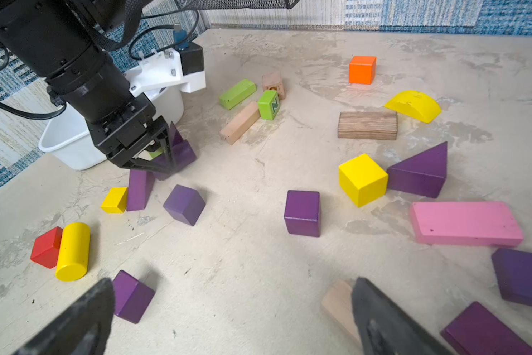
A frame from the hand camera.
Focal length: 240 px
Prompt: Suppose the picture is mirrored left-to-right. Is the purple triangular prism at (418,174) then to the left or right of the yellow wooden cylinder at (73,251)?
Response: left

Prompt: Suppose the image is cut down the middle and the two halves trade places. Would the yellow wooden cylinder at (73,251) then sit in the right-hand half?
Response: yes

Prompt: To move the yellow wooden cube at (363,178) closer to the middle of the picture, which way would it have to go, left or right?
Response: left

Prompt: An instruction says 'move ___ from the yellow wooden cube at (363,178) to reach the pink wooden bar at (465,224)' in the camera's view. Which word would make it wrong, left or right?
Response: left

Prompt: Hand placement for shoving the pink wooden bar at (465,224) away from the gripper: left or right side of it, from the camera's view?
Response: left

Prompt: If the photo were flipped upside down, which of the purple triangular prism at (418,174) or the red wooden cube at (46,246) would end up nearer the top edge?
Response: the red wooden cube

